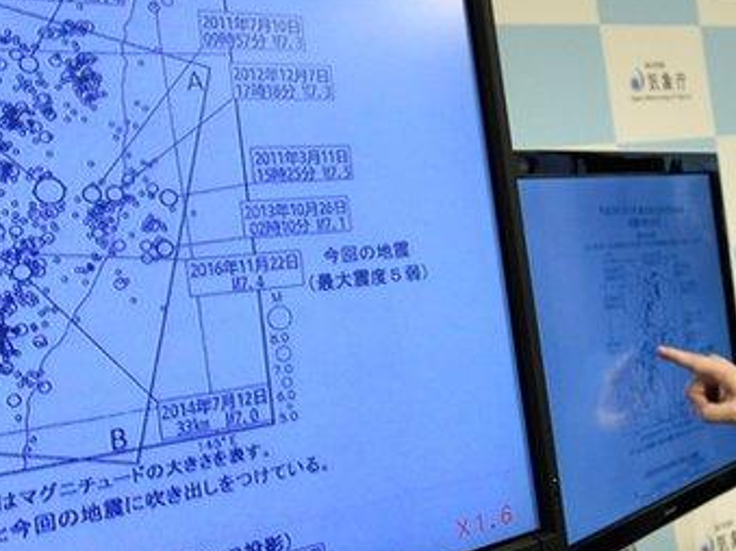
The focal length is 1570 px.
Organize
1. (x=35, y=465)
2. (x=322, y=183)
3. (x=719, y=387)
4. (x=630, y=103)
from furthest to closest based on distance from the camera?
(x=630, y=103), (x=719, y=387), (x=322, y=183), (x=35, y=465)

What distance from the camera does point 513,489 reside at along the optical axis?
167 cm

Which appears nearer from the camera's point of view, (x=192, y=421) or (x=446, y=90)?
(x=192, y=421)

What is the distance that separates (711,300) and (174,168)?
1121 millimetres

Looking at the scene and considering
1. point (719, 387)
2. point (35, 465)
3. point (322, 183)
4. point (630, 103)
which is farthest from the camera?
point (630, 103)

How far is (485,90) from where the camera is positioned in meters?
1.70

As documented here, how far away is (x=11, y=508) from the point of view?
1235 mm

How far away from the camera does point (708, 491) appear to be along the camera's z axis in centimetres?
228

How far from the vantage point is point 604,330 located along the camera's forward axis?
6.63ft

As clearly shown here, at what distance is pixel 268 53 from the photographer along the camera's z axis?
1481 millimetres

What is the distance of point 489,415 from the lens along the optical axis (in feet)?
5.42

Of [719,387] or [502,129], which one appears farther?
[719,387]

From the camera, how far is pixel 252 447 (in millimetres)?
1411

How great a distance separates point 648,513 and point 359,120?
0.79 meters

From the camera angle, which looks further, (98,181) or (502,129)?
(502,129)

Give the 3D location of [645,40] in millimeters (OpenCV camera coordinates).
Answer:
(560, -476, 3141)

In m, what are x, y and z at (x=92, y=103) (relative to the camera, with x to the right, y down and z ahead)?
(-0.22, -0.14, 1.34)

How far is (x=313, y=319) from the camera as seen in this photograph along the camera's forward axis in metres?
1.48

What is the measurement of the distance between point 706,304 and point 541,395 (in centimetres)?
65

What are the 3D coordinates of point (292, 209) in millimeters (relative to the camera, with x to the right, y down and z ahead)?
(-69, -61, 1484)

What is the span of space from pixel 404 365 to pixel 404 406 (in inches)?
1.6

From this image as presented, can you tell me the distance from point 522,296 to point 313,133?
1.06 feet

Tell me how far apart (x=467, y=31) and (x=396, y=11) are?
0.11 metres
